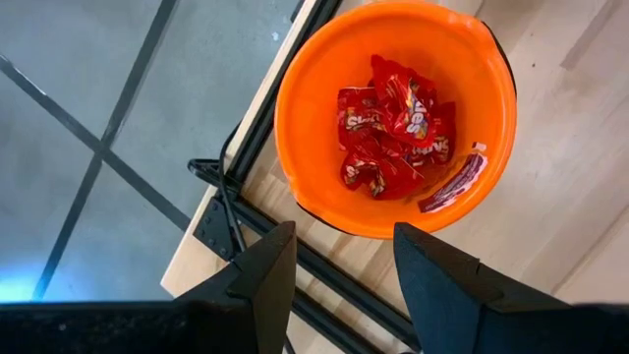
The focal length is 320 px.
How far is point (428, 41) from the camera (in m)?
0.240
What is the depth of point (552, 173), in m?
0.309
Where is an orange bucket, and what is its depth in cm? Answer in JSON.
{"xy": [435, 39], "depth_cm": 23.2}
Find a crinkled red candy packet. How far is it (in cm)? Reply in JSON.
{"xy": [396, 124], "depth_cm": 26.9}
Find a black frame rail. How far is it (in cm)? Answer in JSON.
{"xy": [212, 232], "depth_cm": 40.5}
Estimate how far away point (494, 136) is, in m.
0.213
